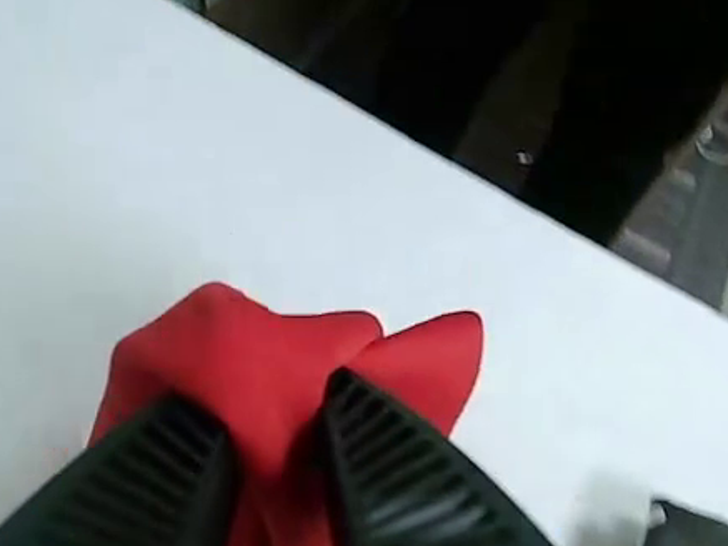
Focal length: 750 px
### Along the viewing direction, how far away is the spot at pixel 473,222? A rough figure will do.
49cm

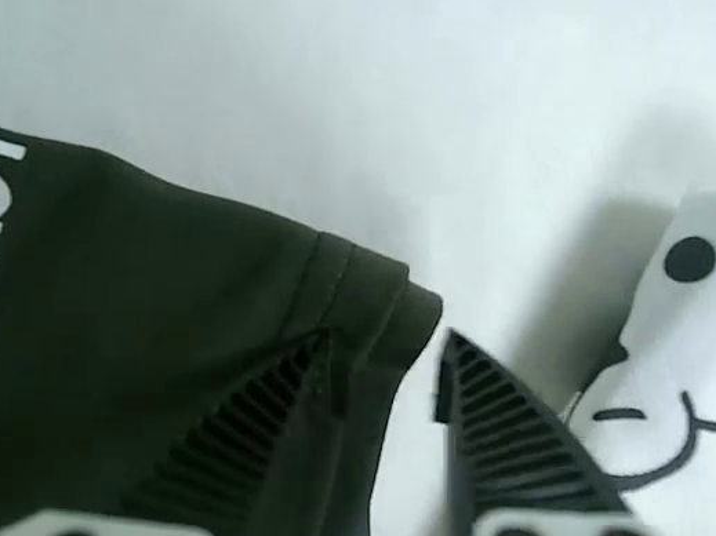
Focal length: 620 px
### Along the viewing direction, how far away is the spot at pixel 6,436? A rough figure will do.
13cm

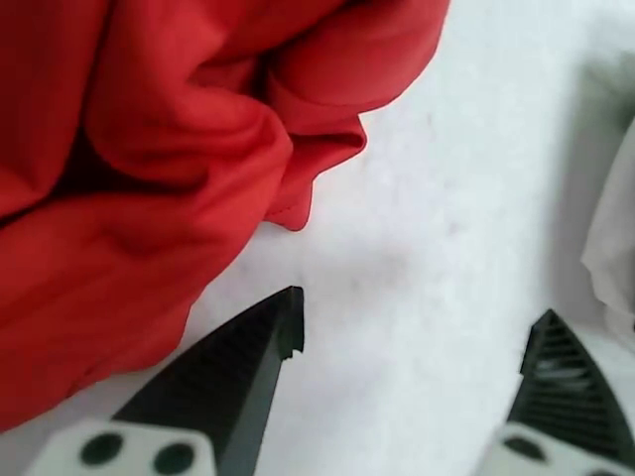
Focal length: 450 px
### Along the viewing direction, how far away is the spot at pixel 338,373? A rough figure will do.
15cm

